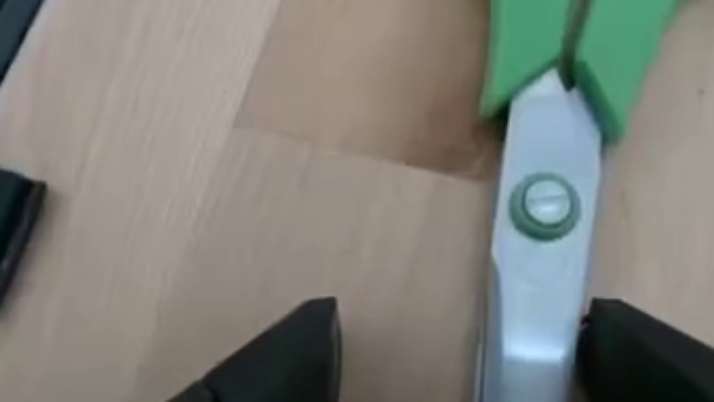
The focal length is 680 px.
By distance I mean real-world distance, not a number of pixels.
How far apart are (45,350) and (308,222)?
0.041 meters

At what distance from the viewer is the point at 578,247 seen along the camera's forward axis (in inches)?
3.66

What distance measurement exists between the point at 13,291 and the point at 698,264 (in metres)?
0.098

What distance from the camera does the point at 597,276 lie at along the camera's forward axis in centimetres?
9.7

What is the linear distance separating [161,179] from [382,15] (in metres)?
0.041

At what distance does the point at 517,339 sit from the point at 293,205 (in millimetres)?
37

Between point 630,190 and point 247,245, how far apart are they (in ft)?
0.185

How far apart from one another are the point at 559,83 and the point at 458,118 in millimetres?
16

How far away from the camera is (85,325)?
0.325 feet

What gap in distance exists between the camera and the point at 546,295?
9.2 centimetres

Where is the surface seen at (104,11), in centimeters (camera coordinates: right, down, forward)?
(-3.9, -2.9, 10.8)

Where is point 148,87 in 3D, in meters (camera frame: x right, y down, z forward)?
(-0.031, -0.017, 0.105)

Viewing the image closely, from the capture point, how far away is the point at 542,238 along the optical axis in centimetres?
9.3

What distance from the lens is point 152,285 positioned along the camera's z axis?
0.098 m

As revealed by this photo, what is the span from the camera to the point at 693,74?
103 mm

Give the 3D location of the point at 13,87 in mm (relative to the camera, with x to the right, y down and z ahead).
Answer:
(-52, -17, 107)

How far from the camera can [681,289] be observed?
0.308 ft

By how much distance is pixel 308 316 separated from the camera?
0.094m
